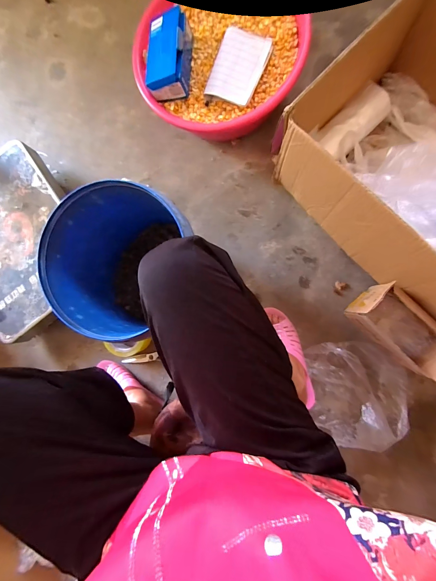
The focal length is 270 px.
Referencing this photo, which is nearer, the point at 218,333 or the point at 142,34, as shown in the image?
the point at 218,333

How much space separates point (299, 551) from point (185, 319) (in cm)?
19.5

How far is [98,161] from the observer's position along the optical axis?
745mm

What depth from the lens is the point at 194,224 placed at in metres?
0.684

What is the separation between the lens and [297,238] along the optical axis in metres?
0.632

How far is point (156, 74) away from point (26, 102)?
50.0 cm

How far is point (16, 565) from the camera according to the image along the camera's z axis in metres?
0.608

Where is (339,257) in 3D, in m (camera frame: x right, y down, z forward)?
(0.280, -0.077, 0.614)

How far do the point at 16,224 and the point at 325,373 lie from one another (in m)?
0.804

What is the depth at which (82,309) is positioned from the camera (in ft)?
1.612

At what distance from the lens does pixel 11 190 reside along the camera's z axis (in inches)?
25.92

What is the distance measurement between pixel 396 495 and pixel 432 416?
0.184 m

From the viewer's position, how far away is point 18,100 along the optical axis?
76.8 cm

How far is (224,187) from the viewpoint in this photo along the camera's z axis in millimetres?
667

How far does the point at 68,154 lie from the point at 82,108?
13.5cm

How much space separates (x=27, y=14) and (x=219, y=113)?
0.748m

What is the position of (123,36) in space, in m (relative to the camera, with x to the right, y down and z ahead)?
(-0.265, -0.712, 0.748)

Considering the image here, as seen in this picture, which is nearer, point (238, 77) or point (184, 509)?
point (184, 509)

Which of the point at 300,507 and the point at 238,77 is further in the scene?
the point at 238,77

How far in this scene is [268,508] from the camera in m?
0.175

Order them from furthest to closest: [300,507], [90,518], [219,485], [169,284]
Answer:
[90,518] → [169,284] → [219,485] → [300,507]

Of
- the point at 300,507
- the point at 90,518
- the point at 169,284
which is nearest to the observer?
the point at 300,507

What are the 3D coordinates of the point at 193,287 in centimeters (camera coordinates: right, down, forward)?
(-2.6, -0.4, 28.1)
